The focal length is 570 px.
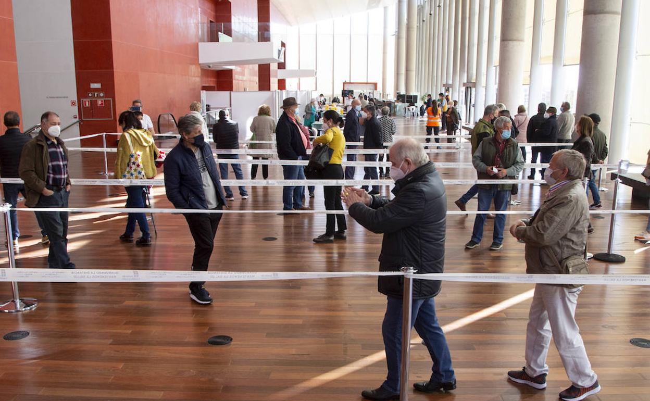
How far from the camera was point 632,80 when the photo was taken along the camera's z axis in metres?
12.6

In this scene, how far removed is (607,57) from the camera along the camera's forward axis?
12180mm

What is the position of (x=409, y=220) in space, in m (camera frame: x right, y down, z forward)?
(0.46, 0.11, 3.12)

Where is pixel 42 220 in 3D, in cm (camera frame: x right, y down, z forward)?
(-302, 21, 609)

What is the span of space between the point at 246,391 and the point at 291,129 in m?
5.29

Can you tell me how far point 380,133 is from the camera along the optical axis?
1084cm

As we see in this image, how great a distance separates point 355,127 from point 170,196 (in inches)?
291

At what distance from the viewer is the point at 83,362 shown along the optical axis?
154 inches

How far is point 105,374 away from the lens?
375 centimetres

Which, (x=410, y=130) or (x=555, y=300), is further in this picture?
(x=410, y=130)

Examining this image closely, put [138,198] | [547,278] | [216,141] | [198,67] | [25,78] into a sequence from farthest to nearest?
[198,67]
[25,78]
[216,141]
[138,198]
[547,278]

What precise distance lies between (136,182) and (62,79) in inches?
498

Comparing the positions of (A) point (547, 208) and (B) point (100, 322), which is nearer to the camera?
(A) point (547, 208)

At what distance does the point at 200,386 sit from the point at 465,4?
100 feet

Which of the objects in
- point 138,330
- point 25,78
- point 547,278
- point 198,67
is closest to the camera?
point 547,278

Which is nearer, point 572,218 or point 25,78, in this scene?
point 572,218

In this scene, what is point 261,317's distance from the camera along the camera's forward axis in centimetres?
470

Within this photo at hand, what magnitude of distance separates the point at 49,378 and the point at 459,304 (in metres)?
3.25

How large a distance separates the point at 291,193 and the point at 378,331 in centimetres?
454

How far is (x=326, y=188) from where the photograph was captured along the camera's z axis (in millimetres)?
7211

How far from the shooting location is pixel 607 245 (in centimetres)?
715

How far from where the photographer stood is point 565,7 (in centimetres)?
1833

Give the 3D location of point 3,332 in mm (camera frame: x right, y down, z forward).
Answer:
(-2495, 1026, 4434)
